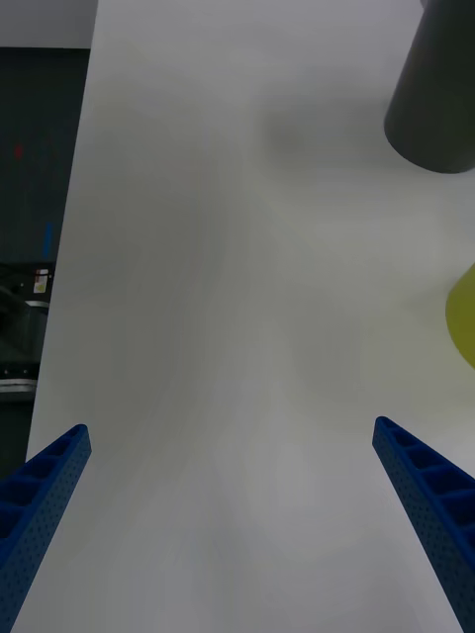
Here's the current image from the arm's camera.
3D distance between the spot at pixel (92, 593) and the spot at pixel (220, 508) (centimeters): 11.3
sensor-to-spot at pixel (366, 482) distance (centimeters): 35.9
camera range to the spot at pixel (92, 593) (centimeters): 29.0
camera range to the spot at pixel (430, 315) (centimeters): 44.5
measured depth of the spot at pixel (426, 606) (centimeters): 32.7
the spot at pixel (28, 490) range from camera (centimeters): 11.6
